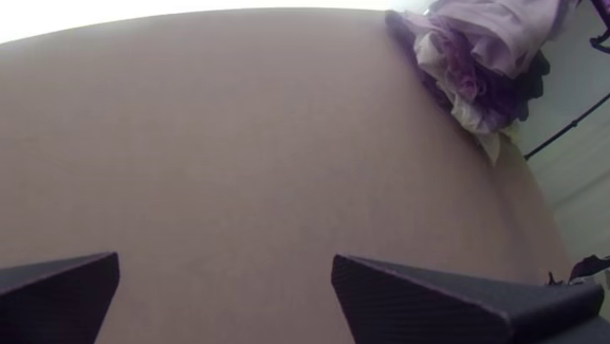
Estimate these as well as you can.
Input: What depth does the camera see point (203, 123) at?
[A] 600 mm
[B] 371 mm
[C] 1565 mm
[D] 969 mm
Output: [B]
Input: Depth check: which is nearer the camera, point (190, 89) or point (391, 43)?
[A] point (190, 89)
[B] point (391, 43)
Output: [A]
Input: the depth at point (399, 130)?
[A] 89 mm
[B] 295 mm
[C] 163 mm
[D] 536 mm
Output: [D]
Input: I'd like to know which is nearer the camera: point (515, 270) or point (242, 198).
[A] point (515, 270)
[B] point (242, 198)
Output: [B]
